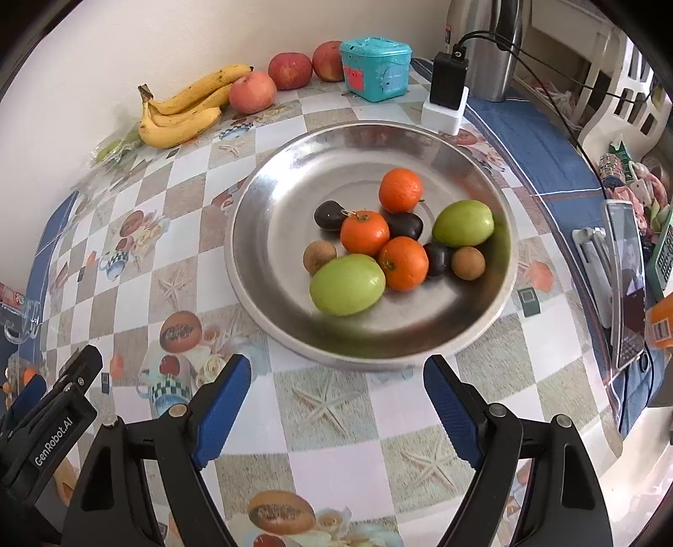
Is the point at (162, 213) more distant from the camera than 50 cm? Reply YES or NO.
NO
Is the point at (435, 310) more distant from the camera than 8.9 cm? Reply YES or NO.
YES
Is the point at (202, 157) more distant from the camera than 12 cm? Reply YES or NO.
YES
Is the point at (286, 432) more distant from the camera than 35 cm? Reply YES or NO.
NO
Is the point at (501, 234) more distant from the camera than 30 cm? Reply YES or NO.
NO
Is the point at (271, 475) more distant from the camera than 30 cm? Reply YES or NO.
NO
